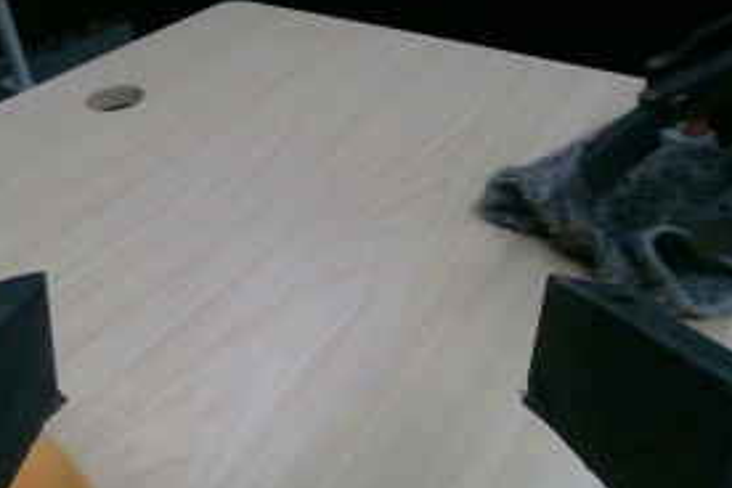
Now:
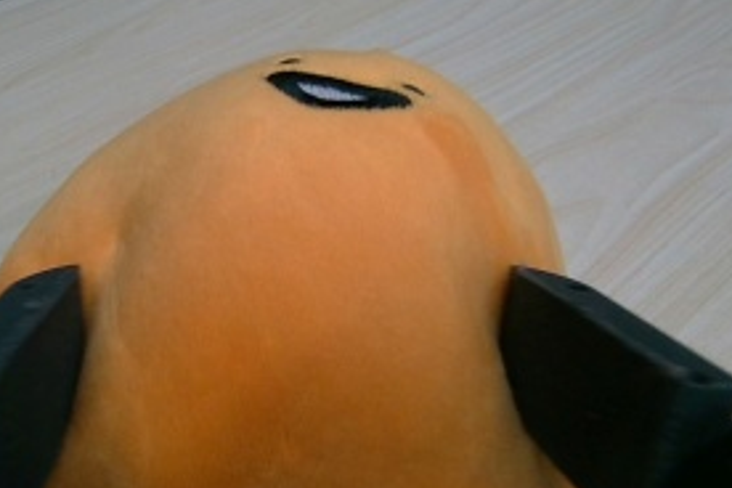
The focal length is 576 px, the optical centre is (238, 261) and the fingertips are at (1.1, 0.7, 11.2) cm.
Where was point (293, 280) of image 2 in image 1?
out of view
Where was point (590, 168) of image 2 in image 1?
[247, 357]
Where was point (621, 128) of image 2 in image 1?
[278, 311]
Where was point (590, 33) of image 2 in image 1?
[265, 215]
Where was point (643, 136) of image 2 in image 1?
[293, 317]
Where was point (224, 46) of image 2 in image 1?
out of view
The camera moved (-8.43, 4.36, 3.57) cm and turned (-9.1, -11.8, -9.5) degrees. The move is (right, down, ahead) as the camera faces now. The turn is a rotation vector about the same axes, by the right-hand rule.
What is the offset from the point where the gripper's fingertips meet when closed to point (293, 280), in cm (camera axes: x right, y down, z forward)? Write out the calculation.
Match in image 1: out of view, so can't triangulate
Depth by eye ≈ 8.6 cm
Right of the camera = (x − centre x) × depth ÷ focal length = (293 − 238) × 8.6 ÷ 576 = 0.8 cm
Down from the camera = (y − centre y) × depth ÷ focal length = (280 − 261) × 8.6 ÷ 576 = 0.3 cm
Offset = (right, down, depth) − fingertips = (0.8, 0.3, 8.6) − (1.1, 0.7, 11.2) = (-0.3, -0.4, -2.6) cm
Between the fingers? maybe
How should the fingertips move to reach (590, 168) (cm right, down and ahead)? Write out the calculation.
Match in image 1: (247, 357)
Lens distortion: small
Without the rotation = (247, 357) rotated by (9.1, 11.8, 9.5) degrees = (358, 276)
Shift in x = 358 − 590 = -232 px
Pixels from centre = 358 − 238 = 120 px
Depth = (focal length × move right − pixels from centre × move ahead) ÷ shift = (576 × (-8.43) − 120 × 3.57) ÷ (-232) = (-4855.68 − 428.4) ÷ (-232) = -5284.08 ÷ (-232) = 22.8 cm
Right of the camera = (x − centre x) × depth ÷ focal length = (590 − 238) × 22.8 ÷ 576 = 13.9 cm
Down from the camera = (y − centre y) × depth ÷ focal length = (168 − 261) × 22.8 ÷ 576 = -3.7 cm
Offset = (right, down, depth) − fingertips = (13.9, -3.7, 22.8) − (1.1, 0.7, 11.2) = (12.8, -4.4, 11.6) cm
Between the fingers? no
